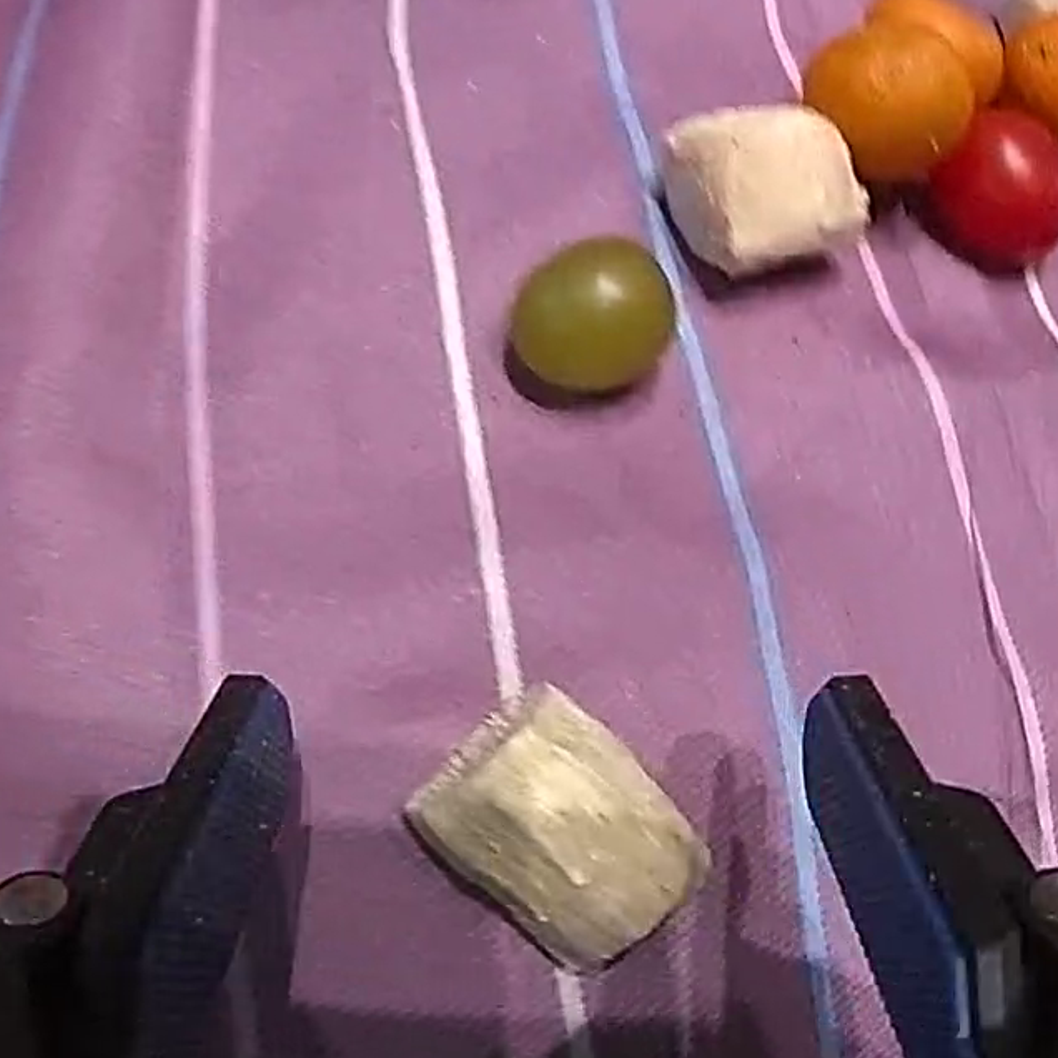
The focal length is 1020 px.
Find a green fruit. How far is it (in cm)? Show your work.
Location: (596, 310)
Opposite edges: (511, 316), (674, 316)
Apparent span = 674 − 511 = 163 px
Real span ≈ 2.7 cm
Depth = focal length × real span / apparent span = 1020 × 2.7 / 163 = 16.9 cm
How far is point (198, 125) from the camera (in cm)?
18.7
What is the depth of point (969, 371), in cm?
18.9
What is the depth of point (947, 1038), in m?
0.064
